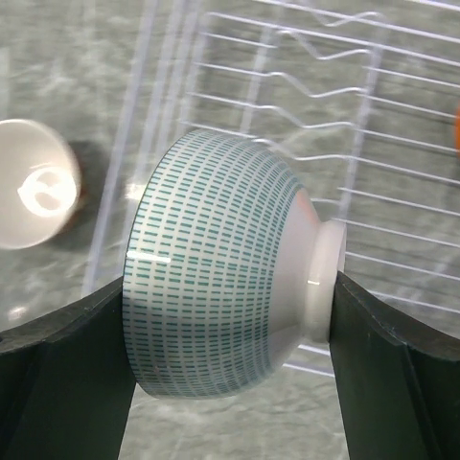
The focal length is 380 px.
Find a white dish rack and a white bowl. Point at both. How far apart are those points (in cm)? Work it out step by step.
White dish rack: at (257, 93), depth ≈ 38.6 cm
White bowl: at (14, 176), depth ≈ 38.0 cm
Offset in the image plane ≈ 26.2 cm
Depth offset = 38.6 - 38.0 = 0.6 cm
Total distance = √(offset in the image plane² + depth offset²) = √(26.2² + 0.6²) = 26.2 cm
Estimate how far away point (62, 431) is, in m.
0.08
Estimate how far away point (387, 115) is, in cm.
38.1
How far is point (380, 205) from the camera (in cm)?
38.2
